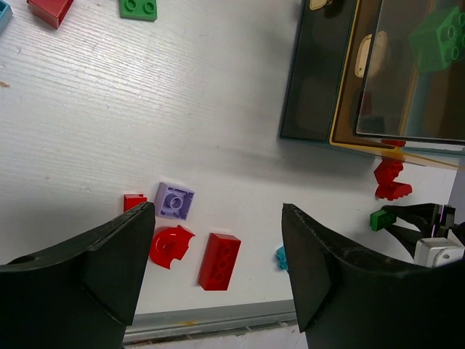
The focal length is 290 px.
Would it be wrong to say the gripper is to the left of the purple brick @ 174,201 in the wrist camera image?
Yes
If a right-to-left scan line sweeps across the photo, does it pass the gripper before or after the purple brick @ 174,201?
Before
